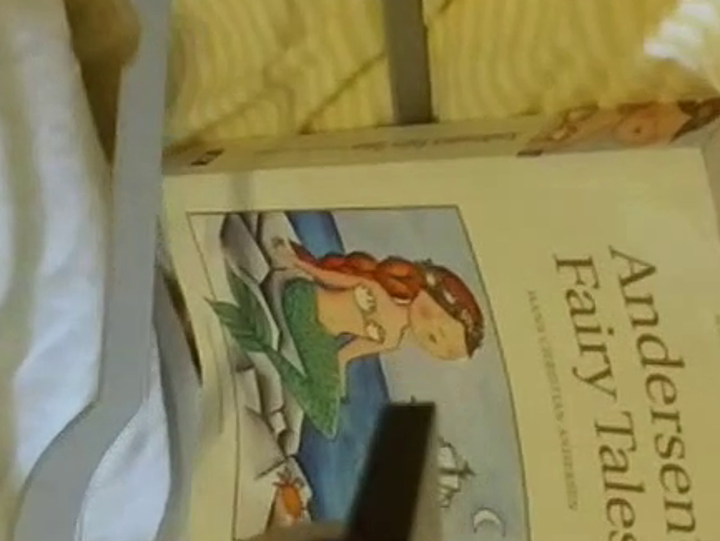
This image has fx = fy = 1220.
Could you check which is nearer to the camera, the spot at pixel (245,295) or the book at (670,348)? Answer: book at (670,348)
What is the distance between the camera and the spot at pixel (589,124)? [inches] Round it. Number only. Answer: 11
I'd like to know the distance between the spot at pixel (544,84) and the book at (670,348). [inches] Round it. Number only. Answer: 3
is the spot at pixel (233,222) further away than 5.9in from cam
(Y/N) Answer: Y
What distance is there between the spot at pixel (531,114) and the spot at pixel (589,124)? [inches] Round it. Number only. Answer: 1
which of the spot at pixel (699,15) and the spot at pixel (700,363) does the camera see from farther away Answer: spot at pixel (700,363)
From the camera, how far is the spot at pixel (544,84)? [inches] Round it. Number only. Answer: 11
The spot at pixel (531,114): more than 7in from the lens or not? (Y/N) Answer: Y
